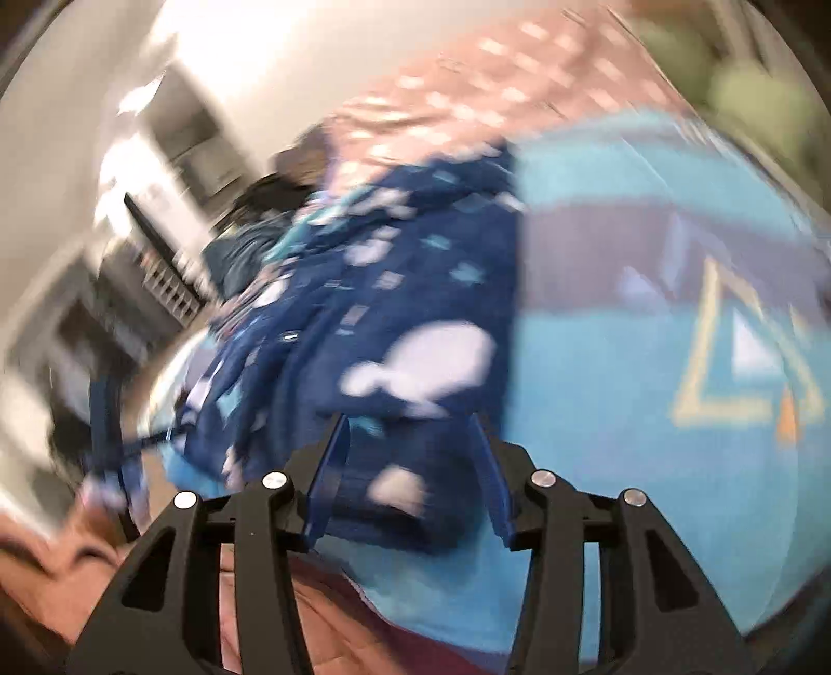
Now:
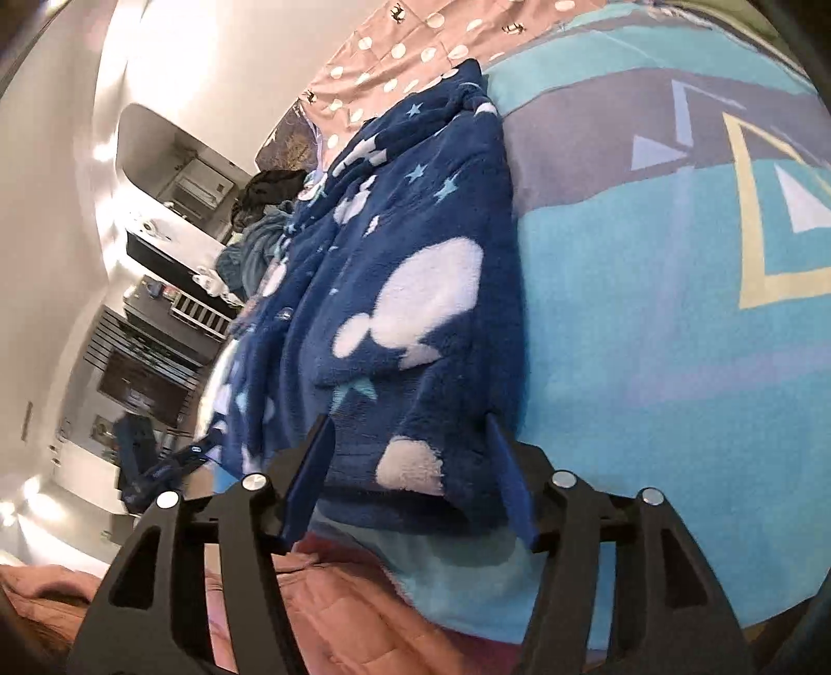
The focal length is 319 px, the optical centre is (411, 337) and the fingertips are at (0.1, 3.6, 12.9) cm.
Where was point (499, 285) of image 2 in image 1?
[496, 372]
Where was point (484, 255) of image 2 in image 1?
[491, 346]
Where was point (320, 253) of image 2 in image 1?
[328, 288]
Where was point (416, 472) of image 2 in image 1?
[408, 497]
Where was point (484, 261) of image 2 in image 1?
[490, 351]
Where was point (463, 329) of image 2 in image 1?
[464, 399]
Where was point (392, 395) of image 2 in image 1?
[394, 436]
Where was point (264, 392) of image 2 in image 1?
[258, 403]
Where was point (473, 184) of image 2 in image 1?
[489, 278]
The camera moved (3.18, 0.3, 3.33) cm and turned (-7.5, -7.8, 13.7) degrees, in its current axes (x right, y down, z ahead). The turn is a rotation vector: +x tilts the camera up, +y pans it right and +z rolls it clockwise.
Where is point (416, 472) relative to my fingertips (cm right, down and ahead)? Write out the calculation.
Match in image 1: (408, 497)
Lens distortion: small
Corrected for the turn = (408, 497) rotated by (7.5, 7.8, -13.7) degrees = (482, 441)
Shift in x = 482 - 416 = 66 px
Pixels from centre = 482 - 411 = 71 px
Depth = (focal length · move right - pixels from centre · move ahead) / shift = (319 · 3.18 - 71 · 3.33) / 66 = (1014.42 - 236.43) / 66 = 777.99 / 66 = 11.8 cm
Right of the camera ≈ 0.2 cm
Down from the camera ≈ 5.3 cm
From the fingertips = (right, down, depth) - fingertips = (0.2, 5.3, 11.8) - (0.1, 3.6, 12.9) = (0.1, 1.7, -1.1) cm
Between the fingers? maybe
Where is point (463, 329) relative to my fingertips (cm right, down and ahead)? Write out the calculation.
Match in image 1: (464, 399)
Lens distortion: small
Corrected for the turn = (464, 399) rotated by (7.5, 7.8, -13.7) degrees = (517, 338)
Shift in x = 517 - 463 = 54 px
Pixels from centre = 517 - 411 = 106 px
Depth = (focal length · move right - pixels from centre · move ahead) / shift = (319 · 3.18 - 106 · 3.33) / 54 = (1014.42 - 352.98) / 54 = 661.44 / 54 = 12.2 cm
Right of the camera = (x - centre x) · depth / focal length = (463 - 411) · 12.2 / 319 = 2.0 cm
Down from the camera = (y - centre y) · depth / focal length = (329 - 337) · 12.2 / 319 = -0.3 cm
From the fingertips = (right, down, depth) - fingertips = (2.0, -0.3, 12.2) - (0.1, 3.6, 12.9) = (1.9, -3.9, -0.7) cm
Between the fingers? no
